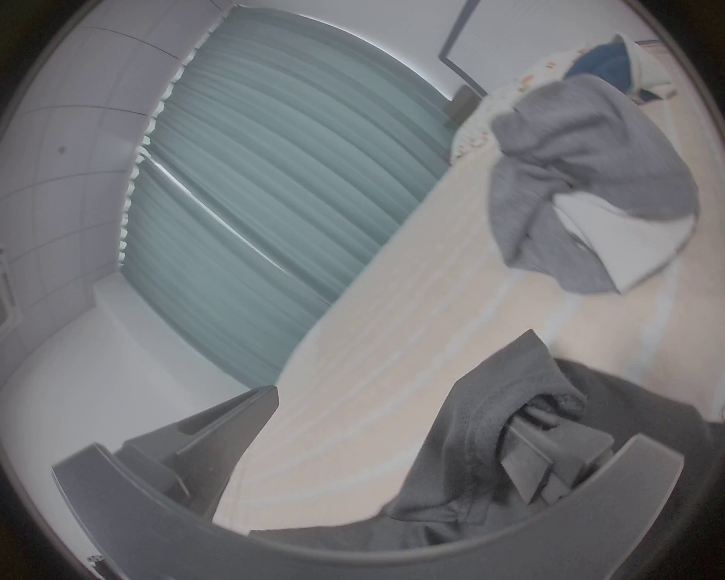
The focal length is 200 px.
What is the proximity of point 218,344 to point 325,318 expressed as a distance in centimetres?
157.2

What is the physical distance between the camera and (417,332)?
28.7 cm

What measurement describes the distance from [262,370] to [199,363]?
0.816 metres

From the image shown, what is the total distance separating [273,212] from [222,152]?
659mm

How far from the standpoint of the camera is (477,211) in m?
0.345

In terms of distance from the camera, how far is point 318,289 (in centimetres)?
148.2

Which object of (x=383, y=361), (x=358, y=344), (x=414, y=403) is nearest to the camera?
(x=414, y=403)

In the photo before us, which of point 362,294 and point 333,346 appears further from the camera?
point 362,294

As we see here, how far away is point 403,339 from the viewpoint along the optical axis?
30.6 centimetres

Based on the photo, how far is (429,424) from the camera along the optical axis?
0.538ft

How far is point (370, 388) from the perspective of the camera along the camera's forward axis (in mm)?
289

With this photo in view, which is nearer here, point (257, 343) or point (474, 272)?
point (474, 272)

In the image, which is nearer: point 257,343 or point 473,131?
point 473,131

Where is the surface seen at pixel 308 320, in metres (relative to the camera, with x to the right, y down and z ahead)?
(-0.448, 0.253, 1.594)

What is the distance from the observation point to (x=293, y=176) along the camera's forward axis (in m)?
1.164

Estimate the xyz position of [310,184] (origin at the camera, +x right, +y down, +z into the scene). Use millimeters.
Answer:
(-345, -702, 1188)

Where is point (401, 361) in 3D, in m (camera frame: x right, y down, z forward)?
(0.057, 0.103, 0.272)

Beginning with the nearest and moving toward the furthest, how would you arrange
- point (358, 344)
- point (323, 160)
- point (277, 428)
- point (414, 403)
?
1. point (414, 403)
2. point (358, 344)
3. point (277, 428)
4. point (323, 160)

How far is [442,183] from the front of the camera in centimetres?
78.4

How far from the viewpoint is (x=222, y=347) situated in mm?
1788

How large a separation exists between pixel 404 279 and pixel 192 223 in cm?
183.3

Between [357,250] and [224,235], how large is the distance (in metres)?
1.082

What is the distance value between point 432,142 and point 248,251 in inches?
60.69
